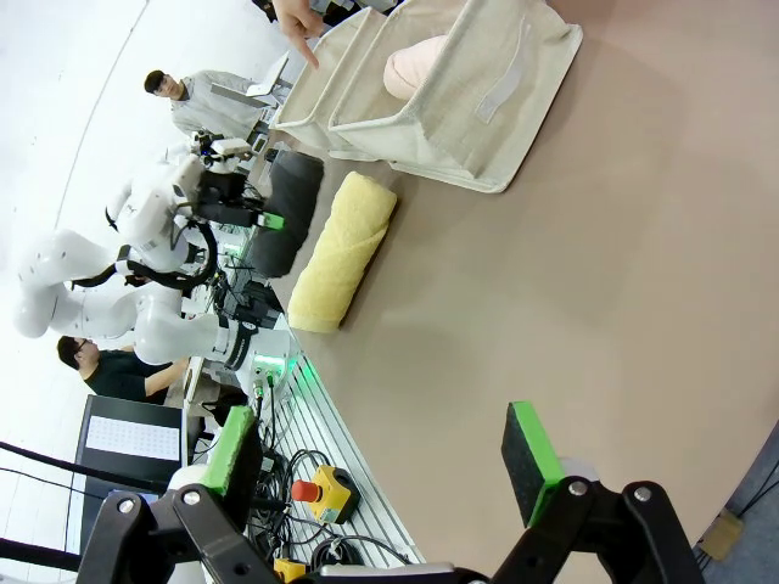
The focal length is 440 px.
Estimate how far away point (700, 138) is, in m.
0.25
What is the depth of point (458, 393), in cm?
38.9
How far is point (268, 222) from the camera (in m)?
0.66
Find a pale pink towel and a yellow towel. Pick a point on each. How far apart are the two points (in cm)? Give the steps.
Pale pink towel: pixel (409, 66), depth ≈ 51.3 cm
Yellow towel: pixel (356, 228), depth ≈ 55.3 cm
Difference in the image plane ≈ 22.0 cm
Depth difference = 55.3 − 51.3 = 4.0 cm
Distance = √(difference in the image plane² + depth difference²) = √(22.0² + 4.0²) = 22.4 cm
